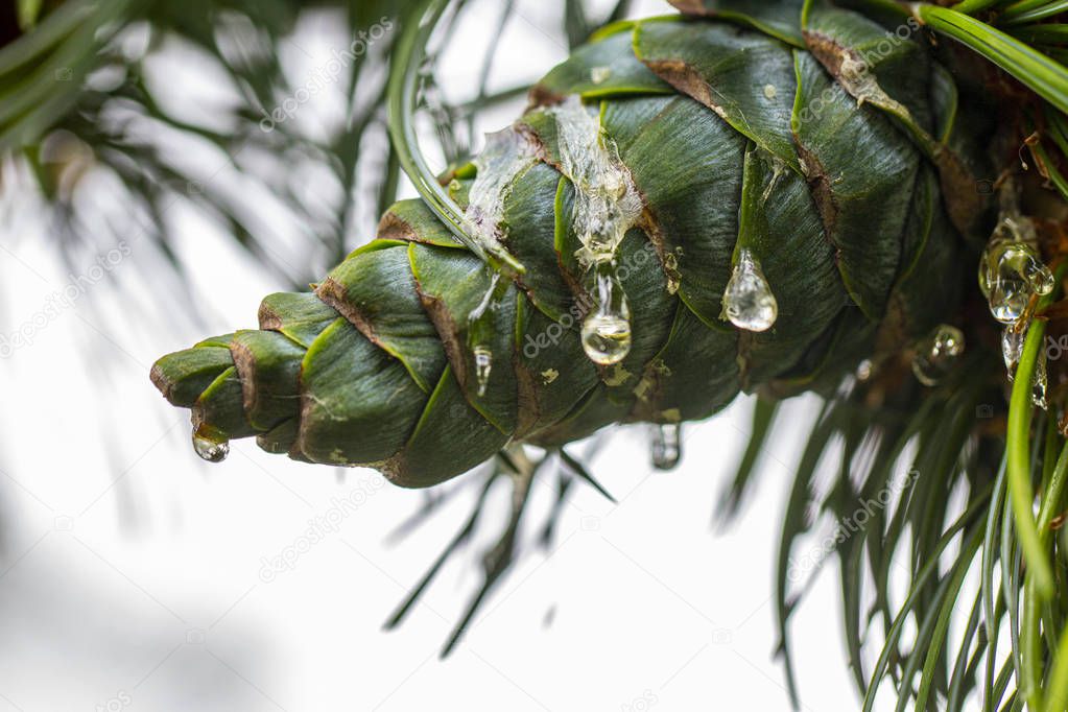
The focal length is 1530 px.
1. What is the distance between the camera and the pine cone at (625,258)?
0.172 m.
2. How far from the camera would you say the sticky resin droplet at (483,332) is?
0.170 m.
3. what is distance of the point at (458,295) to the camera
0.170 m.
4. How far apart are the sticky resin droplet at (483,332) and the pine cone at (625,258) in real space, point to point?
0.018 m.
